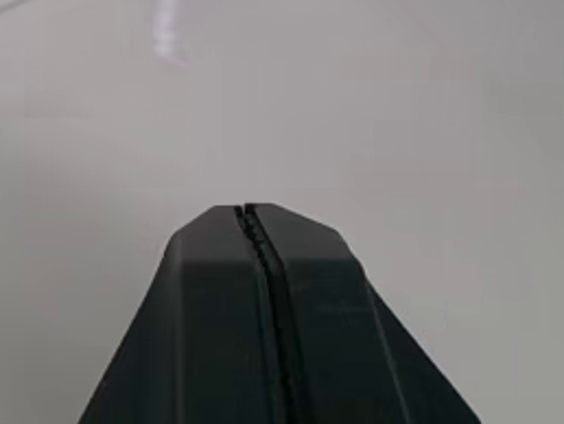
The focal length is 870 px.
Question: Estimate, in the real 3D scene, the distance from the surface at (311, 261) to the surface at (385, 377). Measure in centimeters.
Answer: I'd say 1.3 cm.

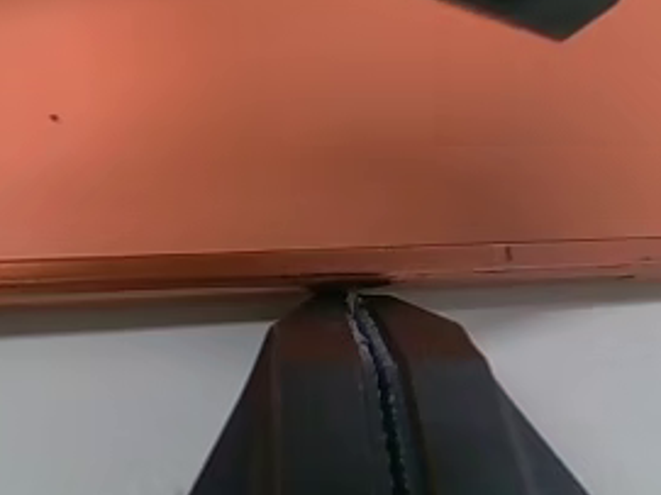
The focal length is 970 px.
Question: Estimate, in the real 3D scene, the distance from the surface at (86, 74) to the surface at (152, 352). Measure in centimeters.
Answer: I'd say 2.8 cm.

